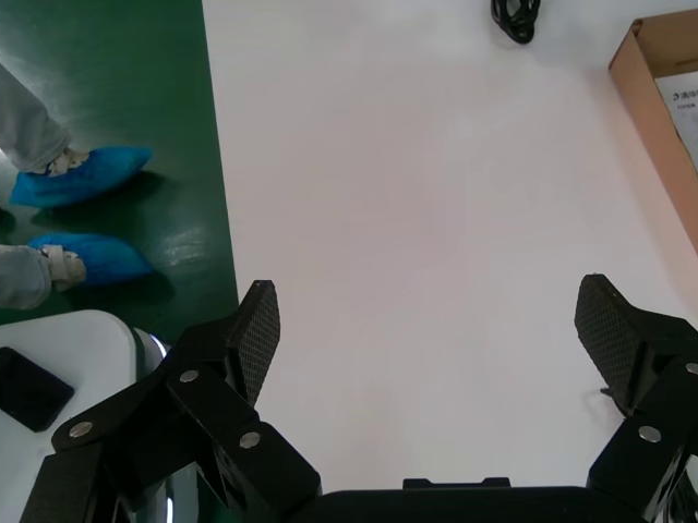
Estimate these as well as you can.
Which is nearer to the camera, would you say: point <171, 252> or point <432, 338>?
Point <432, 338>.

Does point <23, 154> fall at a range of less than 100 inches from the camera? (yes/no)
Yes.

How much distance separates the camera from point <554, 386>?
12.0 inches.

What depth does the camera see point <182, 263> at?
45.5 inches.

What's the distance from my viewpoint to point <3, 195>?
50.4 inches.

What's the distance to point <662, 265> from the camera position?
13.0 inches.

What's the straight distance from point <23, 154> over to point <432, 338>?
44.1 inches.

